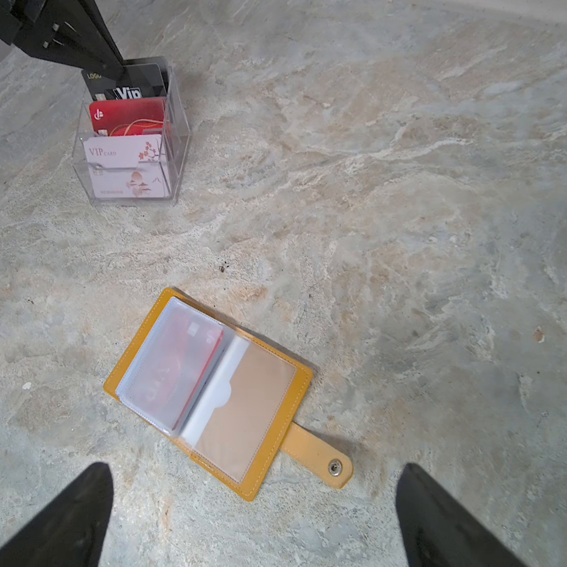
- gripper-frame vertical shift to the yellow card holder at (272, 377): down by 0.096 metres
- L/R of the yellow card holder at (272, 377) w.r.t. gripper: right
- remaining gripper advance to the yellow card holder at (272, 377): 0.155 metres
